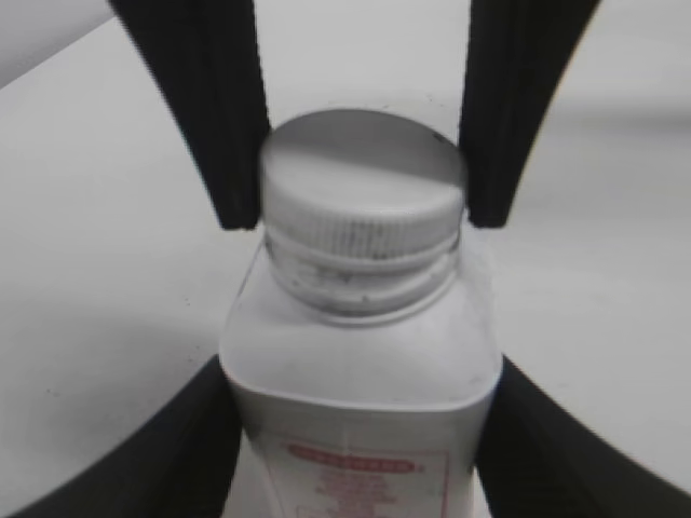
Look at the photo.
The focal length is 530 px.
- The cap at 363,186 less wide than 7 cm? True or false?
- true
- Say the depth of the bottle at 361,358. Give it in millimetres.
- about 90 mm
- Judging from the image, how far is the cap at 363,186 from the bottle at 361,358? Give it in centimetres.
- about 3.0 cm
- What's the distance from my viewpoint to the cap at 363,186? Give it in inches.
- about 3.2 in
